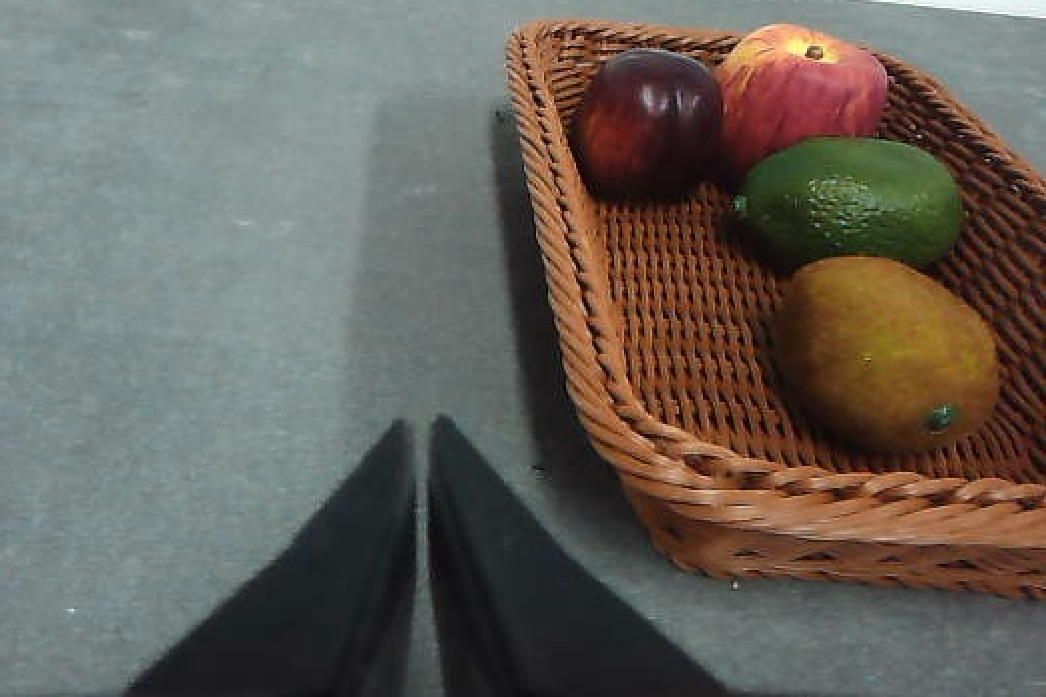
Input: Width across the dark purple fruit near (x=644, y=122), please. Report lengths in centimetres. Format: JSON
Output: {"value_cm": 6.0}
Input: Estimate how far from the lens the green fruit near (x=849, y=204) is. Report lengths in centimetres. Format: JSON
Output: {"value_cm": 32.7}
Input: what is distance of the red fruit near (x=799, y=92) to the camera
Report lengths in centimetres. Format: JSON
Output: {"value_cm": 36.6}
